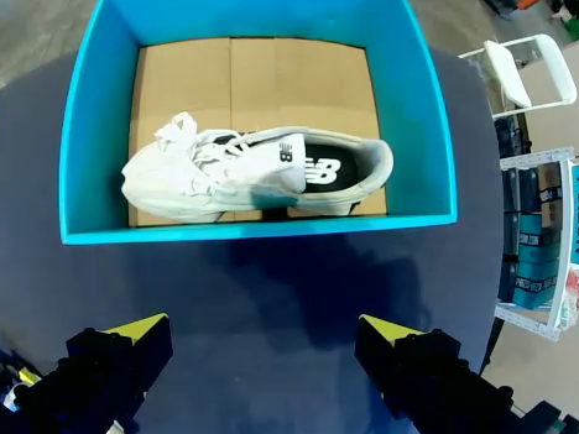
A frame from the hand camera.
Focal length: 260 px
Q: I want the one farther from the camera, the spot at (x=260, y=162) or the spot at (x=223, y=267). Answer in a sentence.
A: The spot at (x=223, y=267) is farther.
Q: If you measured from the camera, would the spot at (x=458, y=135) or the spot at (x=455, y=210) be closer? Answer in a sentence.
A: The spot at (x=455, y=210) is closest.
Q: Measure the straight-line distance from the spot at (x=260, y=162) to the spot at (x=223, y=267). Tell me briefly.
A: About 16.1 cm apart.
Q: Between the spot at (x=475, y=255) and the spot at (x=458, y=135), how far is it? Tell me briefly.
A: 21.9 cm or so.
